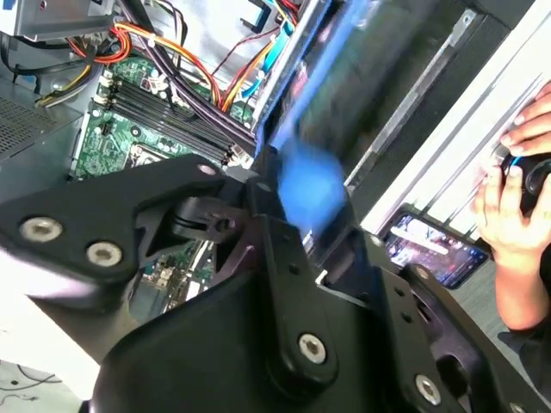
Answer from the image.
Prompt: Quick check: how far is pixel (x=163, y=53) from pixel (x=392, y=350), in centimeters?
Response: approx. 28.0 cm

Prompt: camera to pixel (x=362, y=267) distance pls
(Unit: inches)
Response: approx. 4.3 in

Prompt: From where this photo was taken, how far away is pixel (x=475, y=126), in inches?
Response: approx. 15.6 in

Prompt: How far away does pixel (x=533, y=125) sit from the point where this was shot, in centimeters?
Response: approx. 36.7 cm

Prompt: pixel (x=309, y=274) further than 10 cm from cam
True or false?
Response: false

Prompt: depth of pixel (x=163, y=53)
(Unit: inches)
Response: approx. 10.9 in

